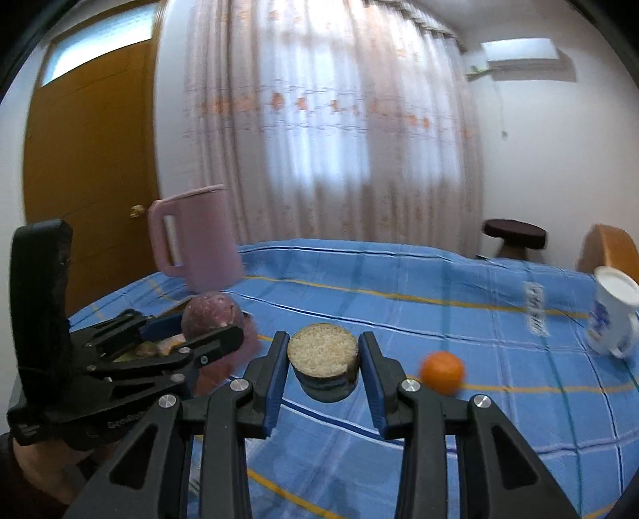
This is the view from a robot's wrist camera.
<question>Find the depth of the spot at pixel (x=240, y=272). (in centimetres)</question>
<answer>Around 52.2 cm.</answer>
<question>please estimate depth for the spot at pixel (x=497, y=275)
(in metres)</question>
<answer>Around 0.312 m.</answer>
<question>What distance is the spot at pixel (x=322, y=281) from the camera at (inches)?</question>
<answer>Around 17.6 in.</answer>
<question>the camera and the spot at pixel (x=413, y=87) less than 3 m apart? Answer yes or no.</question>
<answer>Yes.</answer>
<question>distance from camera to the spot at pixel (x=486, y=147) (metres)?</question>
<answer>Around 1.762 m.</answer>
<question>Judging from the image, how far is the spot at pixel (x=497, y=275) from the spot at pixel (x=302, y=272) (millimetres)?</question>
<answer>Around 353 mm.</answer>
